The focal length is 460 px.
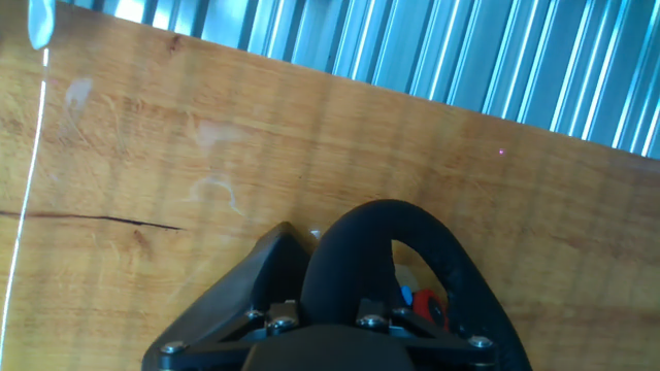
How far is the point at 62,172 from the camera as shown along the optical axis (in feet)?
1.273

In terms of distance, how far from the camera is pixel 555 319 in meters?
0.511

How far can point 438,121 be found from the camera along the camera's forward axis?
451 mm

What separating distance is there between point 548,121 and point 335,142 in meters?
0.223

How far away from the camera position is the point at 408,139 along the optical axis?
0.447 m

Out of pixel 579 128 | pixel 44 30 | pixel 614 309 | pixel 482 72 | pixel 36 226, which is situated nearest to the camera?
pixel 44 30

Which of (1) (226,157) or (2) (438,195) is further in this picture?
(2) (438,195)

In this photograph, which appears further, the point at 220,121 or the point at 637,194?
the point at 637,194

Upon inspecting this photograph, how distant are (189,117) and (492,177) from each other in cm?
29.7

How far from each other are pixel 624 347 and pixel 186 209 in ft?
1.671

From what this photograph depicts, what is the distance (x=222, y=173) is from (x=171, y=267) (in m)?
0.096

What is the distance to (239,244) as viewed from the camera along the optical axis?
1.404 feet

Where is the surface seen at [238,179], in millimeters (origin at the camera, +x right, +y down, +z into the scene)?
(-85, -1, 419)

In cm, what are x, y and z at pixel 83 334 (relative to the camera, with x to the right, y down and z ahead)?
(-22.0, 13.4, 41.1)

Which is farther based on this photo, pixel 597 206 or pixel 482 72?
pixel 597 206

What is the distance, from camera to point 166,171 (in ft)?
1.330

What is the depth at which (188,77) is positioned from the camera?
0.398 meters

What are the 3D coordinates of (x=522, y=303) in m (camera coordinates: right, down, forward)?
(0.201, 0.130, 0.499)

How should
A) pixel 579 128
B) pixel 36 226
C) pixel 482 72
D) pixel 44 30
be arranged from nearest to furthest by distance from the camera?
pixel 44 30, pixel 36 226, pixel 482 72, pixel 579 128

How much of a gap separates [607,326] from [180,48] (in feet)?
1.751

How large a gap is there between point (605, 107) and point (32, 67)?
0.538 meters

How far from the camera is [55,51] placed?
37.4cm

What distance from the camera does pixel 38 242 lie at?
39.2cm
